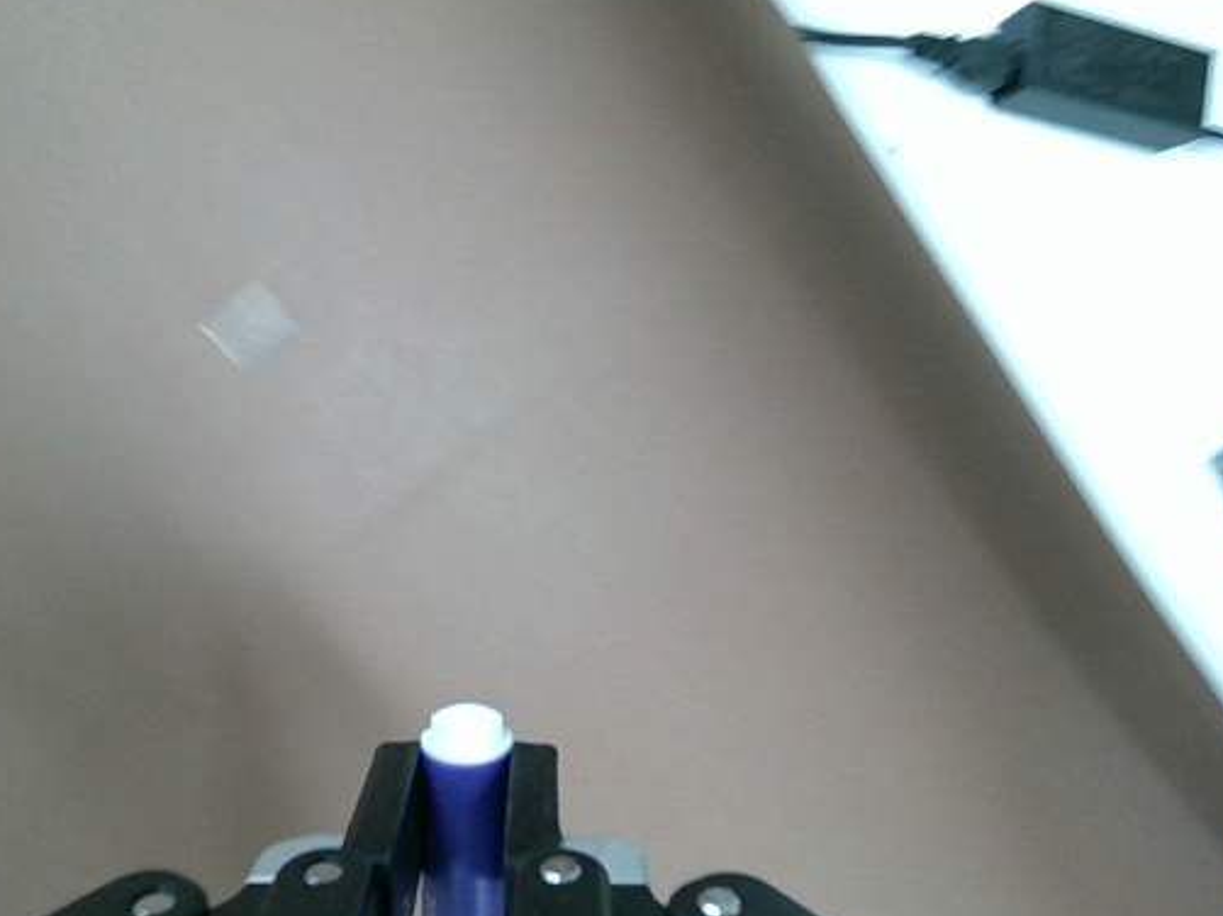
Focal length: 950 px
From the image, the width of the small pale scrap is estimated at 3.0 centimeters.
